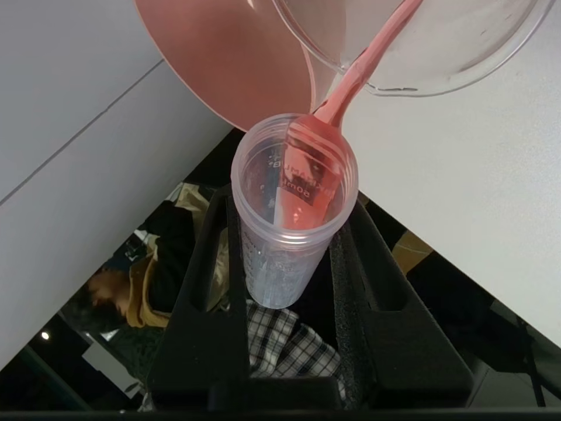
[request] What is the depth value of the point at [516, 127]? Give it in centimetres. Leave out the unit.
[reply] 23.3
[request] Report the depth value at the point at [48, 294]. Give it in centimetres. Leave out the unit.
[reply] 58.4
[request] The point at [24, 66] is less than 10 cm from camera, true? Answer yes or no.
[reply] No
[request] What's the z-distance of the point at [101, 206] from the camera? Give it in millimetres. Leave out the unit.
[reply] 535
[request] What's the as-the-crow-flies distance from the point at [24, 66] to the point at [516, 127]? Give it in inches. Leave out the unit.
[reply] 13.8
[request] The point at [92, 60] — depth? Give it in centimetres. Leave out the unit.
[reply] 33.5
